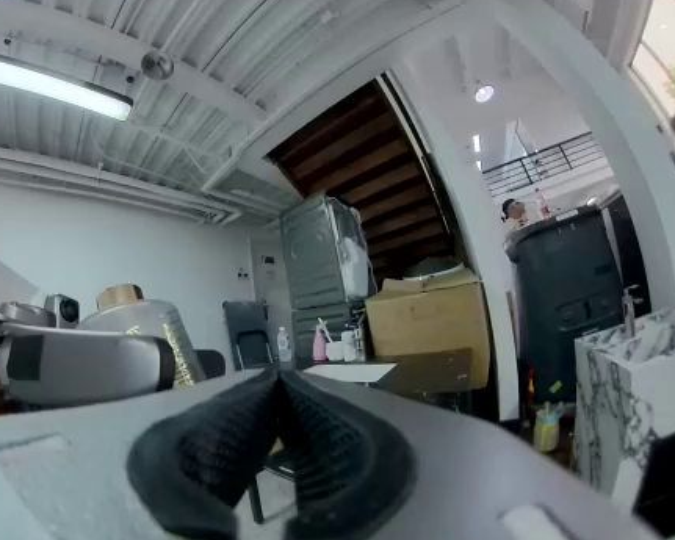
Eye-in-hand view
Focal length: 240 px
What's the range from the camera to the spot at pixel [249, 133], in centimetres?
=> about 189.1 cm
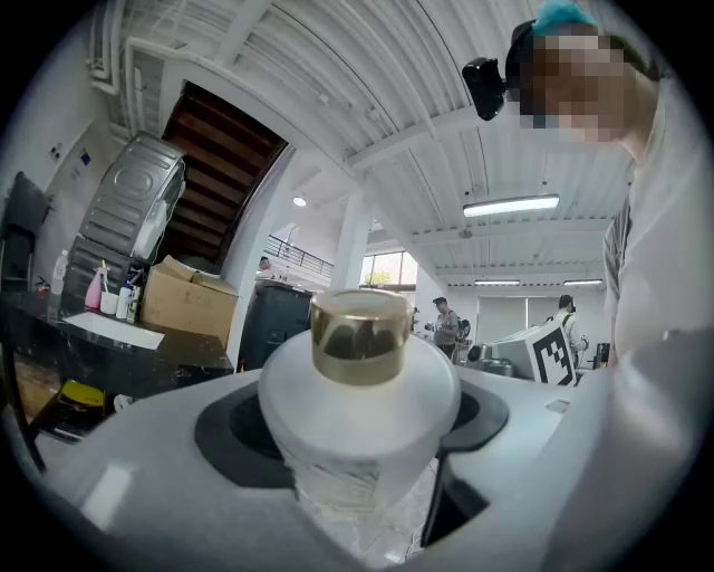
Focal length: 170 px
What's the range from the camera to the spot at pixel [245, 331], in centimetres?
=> about 138.2 cm
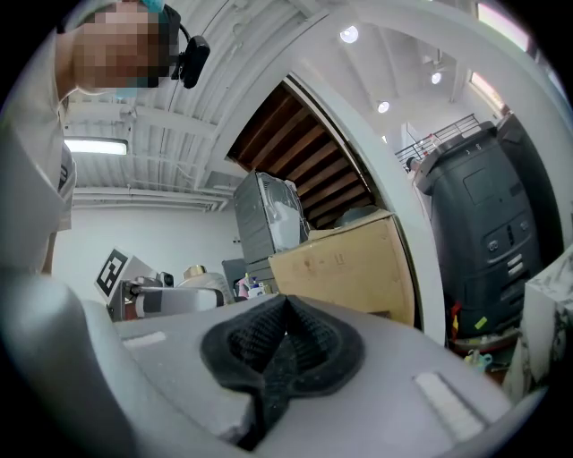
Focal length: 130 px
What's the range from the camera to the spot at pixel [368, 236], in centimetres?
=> about 33.3 cm
